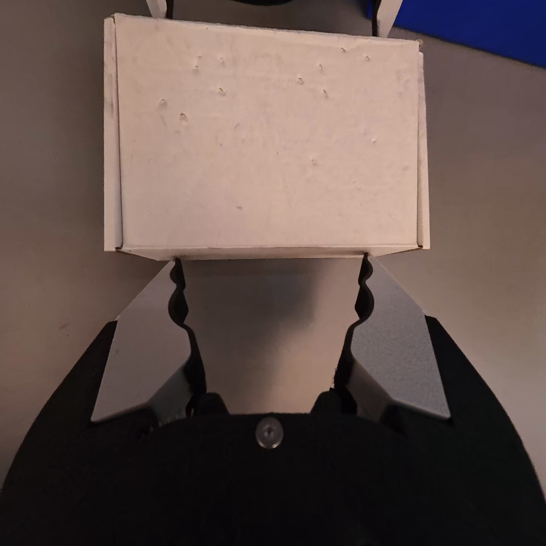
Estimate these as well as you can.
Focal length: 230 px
Work out how far the surface at (334, 494) is from the surface at (283, 370). 12.9 cm.
What's nearer the camera in this picture, the surface at (334, 494) or the blue strip near (487, 29)? The surface at (334, 494).
quick q: the grey table near (44, 148) under 8 cm from the cam? Yes or no? No.
Estimate how far from the lens the surface at (283, 370) is. 16.7 cm.
